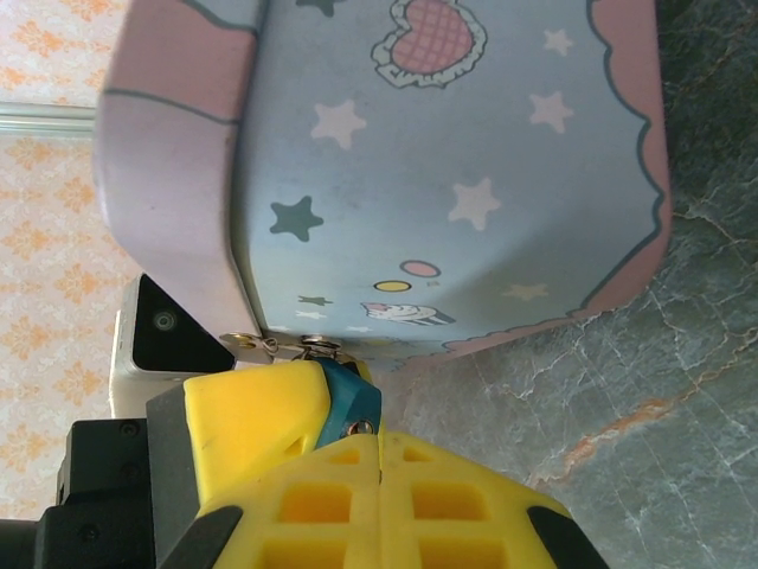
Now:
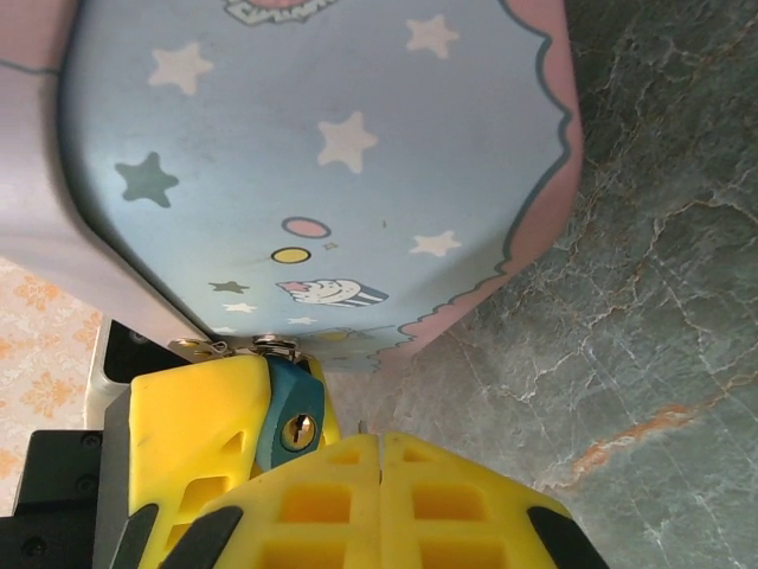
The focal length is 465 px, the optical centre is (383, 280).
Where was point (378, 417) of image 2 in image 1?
[388, 417]
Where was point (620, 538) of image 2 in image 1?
[604, 527]
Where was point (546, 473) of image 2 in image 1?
[540, 467]
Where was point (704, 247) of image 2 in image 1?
[681, 254]
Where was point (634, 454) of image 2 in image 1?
[618, 446]
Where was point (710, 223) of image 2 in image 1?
[686, 233]
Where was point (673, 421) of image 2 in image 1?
[652, 414]
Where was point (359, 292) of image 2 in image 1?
moved
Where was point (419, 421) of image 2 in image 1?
[427, 420]
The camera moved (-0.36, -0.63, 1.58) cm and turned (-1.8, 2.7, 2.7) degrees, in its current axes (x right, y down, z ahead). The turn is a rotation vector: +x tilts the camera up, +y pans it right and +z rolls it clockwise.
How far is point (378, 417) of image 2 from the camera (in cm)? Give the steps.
In image 1: (388, 417)
Lens distortion: small
With the camera's turn undone = (388, 417) rotated by (1.8, -2.7, -2.7) degrees = (372, 401)
Shift in y = 401 − 417 = -16 px
Pixels from centre = 401 − 280 = 121 px
Depth = (focal length × move down − pixels from centre × move ahead) ÷ shift = (465 × (-0.63) − 121 × 1.58) ÷ (-16) = (-292.95 − 191.18) ÷ (-16) = -484.13 ÷ (-16) = 30.3 cm
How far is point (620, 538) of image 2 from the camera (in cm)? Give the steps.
In image 1: (604, 527)
Lens distortion: small
With the camera's turn undone = (604, 527) rotated by (1.8, -2.7, -2.7) degrees = (585, 494)
Shift in y = 494 − 538 = -44 px
Pixels from centre = 494 − 280 = 214 px
Depth = (focal length × move down − pixels from centre × move ahead) ÷ shift = (465 × (-0.63) − 214 × 1.58) ÷ (-44) = (-292.95 − 338.12) ÷ (-44) = -631.07 ÷ (-44) = 14.3 cm
